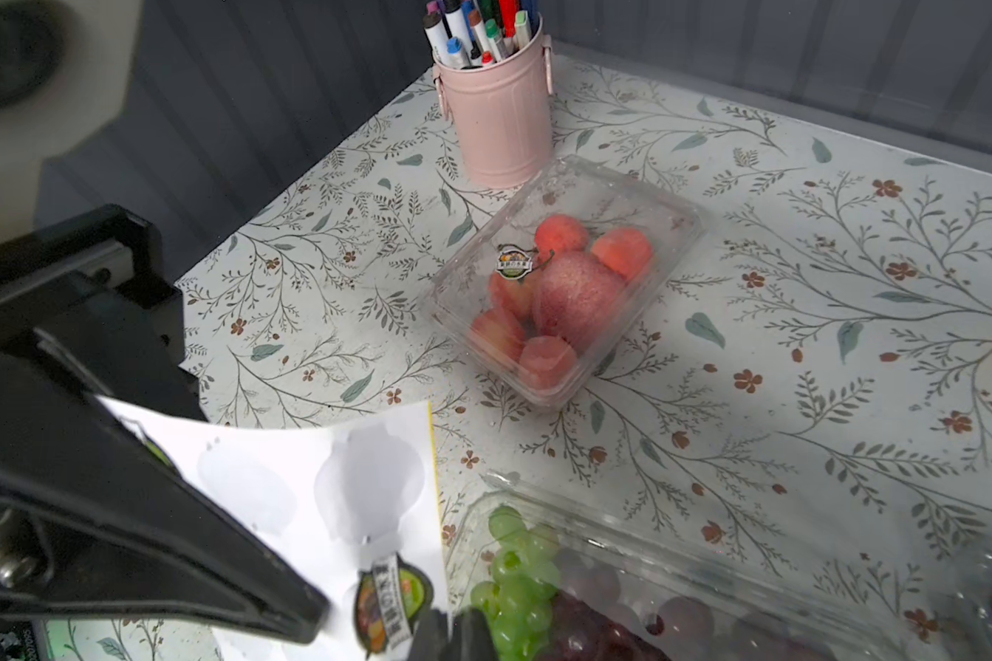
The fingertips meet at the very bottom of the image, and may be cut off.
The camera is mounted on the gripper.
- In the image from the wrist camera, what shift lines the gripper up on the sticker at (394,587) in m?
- left: 0.013 meters and up: 0.008 meters
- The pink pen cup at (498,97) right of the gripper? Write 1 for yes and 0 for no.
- 1
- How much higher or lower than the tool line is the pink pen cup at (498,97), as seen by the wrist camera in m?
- up: 0.083 meters
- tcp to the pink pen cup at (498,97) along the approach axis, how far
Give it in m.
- 0.405 meters
